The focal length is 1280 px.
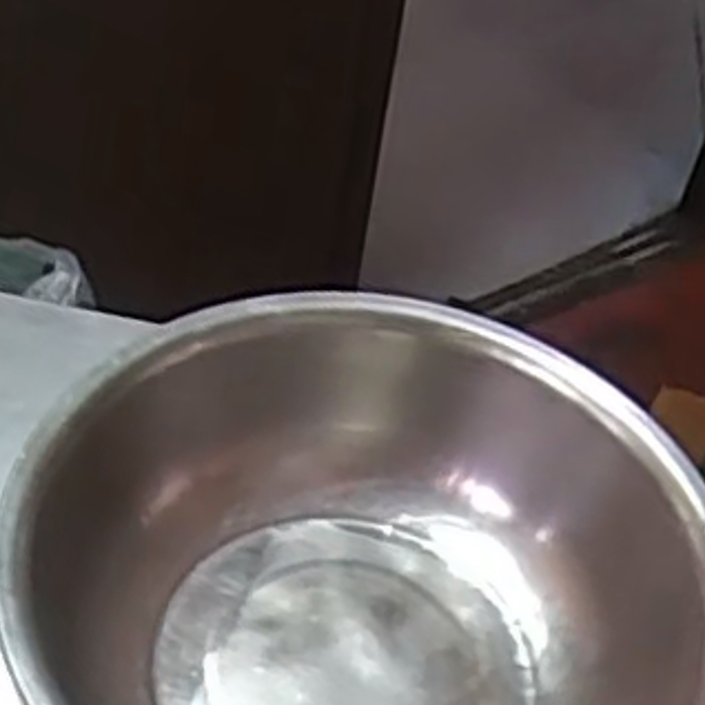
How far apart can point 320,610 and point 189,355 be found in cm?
17.5

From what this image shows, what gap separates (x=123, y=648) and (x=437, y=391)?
0.256 m

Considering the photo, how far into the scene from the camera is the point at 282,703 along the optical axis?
0.725 meters

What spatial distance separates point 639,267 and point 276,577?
72.23 inches

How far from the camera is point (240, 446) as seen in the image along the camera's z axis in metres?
0.766

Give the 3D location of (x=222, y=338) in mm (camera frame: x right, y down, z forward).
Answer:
(-78, -8, 772)

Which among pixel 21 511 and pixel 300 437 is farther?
pixel 300 437

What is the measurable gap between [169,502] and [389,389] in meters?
0.160

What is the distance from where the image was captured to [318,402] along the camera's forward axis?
79.2 cm

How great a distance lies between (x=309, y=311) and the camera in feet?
2.595

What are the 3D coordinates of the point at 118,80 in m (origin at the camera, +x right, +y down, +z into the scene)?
(-0.270, -0.309, 1.501)

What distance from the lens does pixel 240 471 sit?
2.528ft

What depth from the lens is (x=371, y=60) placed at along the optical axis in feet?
4.918

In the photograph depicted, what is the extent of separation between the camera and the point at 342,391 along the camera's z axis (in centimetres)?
79.9

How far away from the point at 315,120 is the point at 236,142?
104 millimetres

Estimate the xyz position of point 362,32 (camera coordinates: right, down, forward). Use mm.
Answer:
(8, -346, 1459)

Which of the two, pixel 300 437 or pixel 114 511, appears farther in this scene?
pixel 300 437

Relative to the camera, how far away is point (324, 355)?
2.615 ft

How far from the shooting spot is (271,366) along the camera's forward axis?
2.576 ft

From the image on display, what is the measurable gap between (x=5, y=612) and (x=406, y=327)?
0.315 m
